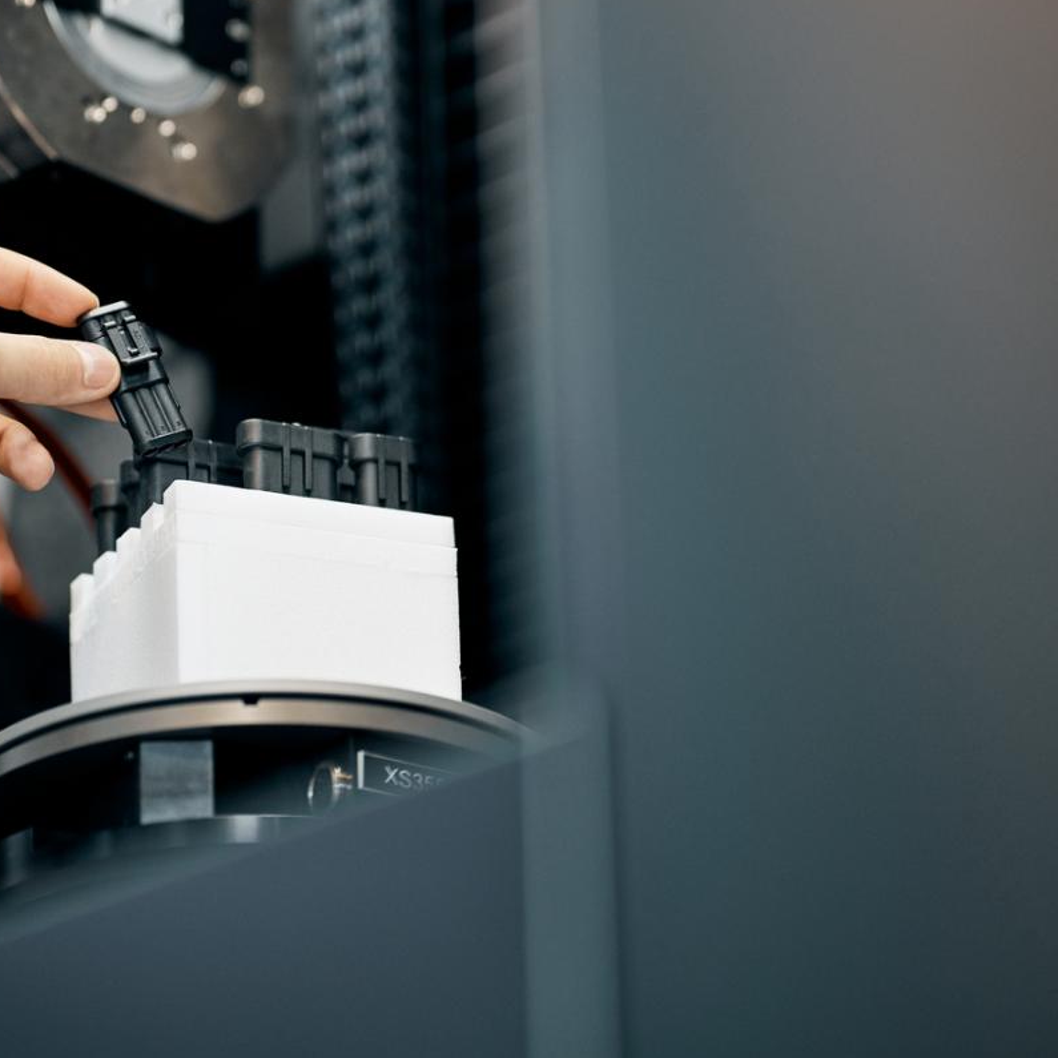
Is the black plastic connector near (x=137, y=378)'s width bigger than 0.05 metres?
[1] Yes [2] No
2
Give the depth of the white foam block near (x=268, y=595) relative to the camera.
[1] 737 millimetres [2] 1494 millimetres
2
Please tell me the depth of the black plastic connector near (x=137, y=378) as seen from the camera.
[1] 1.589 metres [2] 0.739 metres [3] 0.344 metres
1
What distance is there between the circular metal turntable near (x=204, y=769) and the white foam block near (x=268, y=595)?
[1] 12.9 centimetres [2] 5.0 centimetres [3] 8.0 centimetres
3
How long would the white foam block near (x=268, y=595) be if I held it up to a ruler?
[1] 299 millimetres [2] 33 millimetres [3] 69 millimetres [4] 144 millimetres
4
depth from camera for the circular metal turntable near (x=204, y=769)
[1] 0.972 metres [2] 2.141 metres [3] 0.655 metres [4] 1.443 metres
4
